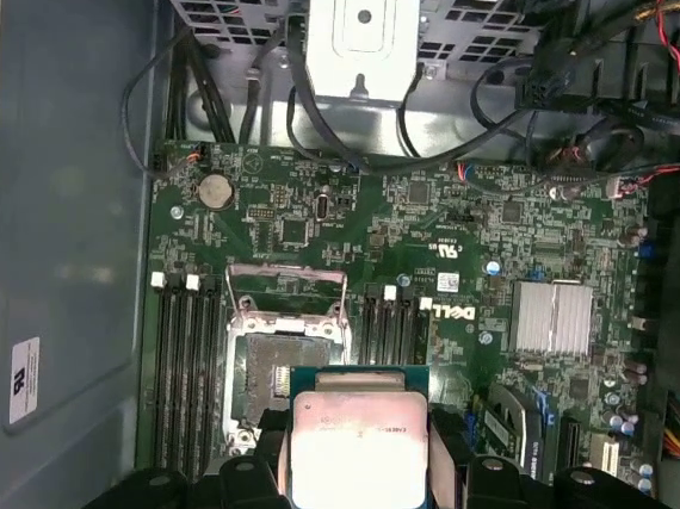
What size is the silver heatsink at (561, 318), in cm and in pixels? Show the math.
Actual span ≈ 4.5 cm
Endpoints: (513, 315), (590, 320)
Span in the image = √((590 − 513)² + (320 − 315)²) = 77 px
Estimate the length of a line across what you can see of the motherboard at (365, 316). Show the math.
Actual span ≈ 30.4 cm
Endpoints: (145, 307), (632, 329)
Span in the image = √((632 − 145)² + (329 − 307)²) = 487 px
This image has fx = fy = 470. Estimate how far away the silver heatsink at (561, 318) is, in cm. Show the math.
Distance = focal length × actual span / span in the image = 470 × 4.5 / 77 = 27.5 cm
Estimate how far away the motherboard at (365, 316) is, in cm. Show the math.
Distance = focal length × actual span / span in the image = 470 × 30.4 / 487 = 29.3 cm
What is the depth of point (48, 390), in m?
0.198
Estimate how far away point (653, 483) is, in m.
0.291
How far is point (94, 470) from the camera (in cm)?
25.1
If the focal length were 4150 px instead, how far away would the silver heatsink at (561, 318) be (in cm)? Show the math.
Distance = focal length × actual span / span in the image = 4150 × 4.5 / 77 = 242.5 cm
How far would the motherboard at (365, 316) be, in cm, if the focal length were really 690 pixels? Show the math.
Distance = focal length × actual span / span in the image = 690 × 30.4 / 487 = 43.1 cm
